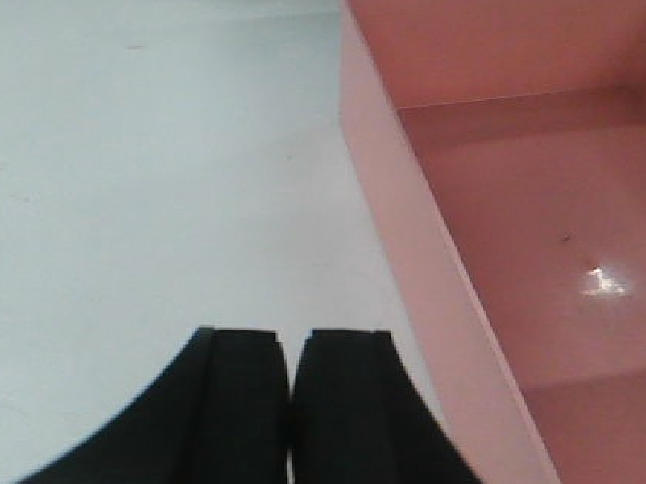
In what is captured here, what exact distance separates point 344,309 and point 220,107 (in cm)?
17.8

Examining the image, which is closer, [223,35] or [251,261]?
[251,261]

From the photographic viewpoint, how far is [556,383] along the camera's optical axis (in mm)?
382

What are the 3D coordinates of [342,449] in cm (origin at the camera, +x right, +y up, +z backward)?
(0.2, -2.3, -8.5)

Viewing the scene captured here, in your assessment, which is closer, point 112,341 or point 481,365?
point 481,365

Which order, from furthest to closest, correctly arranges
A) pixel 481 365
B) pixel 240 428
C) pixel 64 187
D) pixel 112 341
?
pixel 64 187 > pixel 112 341 > pixel 481 365 > pixel 240 428

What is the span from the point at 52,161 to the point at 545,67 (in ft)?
1.07

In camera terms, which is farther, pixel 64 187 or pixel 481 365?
pixel 64 187

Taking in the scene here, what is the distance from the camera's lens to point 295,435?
9.1 centimetres

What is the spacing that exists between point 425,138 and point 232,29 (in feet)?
0.57

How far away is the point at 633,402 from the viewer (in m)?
0.38

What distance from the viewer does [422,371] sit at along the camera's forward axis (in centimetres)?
38.4

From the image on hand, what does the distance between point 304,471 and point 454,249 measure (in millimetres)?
234

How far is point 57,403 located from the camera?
36.6 centimetres

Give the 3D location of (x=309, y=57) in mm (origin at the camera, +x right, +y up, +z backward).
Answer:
(-10, 133, -539)

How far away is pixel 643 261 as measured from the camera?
0.43 meters

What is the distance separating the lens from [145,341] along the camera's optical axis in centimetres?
39.0

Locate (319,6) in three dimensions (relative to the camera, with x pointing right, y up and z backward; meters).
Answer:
(-0.002, 0.182, -0.581)

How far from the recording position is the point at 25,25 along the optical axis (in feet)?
1.78

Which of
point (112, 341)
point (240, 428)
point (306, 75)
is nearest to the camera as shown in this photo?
point (240, 428)

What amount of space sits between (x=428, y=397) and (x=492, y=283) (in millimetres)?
83

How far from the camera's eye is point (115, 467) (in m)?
0.08

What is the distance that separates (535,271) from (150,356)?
0.21 m
